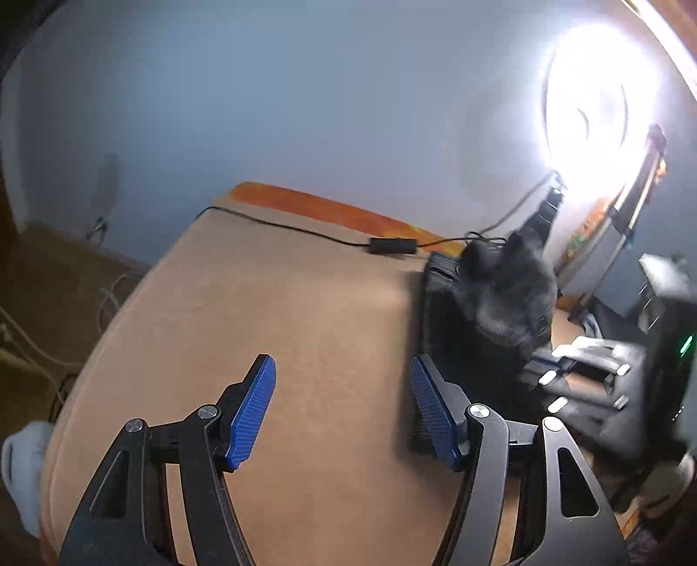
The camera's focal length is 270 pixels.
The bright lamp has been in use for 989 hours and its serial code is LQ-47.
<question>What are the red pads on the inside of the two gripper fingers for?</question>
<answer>The pads are blue, not red.</answer>
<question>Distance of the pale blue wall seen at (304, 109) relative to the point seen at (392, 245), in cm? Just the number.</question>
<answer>27.9</answer>
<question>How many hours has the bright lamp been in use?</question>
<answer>The bright lamp has been in use for 989 hours.</answer>
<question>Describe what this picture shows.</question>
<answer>A gripper with two black fingers is held over a brown-topped table, with dark fabric and another robotic gripper on the right, a thin black cable at the back and a bright lamp near the wall.</answer>
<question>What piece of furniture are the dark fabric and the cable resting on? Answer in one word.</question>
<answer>Table</answer>
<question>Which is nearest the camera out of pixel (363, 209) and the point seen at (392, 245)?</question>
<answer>point seen at (392, 245)</answer>
